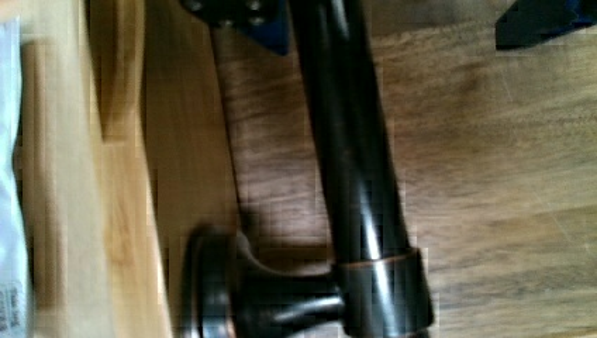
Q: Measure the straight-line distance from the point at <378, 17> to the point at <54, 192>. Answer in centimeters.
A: 16.6 cm
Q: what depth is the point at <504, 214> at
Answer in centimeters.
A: 18.4 cm
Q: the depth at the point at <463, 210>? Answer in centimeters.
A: 18.5 cm
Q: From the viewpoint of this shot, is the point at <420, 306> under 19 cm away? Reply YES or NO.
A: YES
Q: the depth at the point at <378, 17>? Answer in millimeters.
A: 194 mm
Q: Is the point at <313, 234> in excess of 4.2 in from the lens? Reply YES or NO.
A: YES
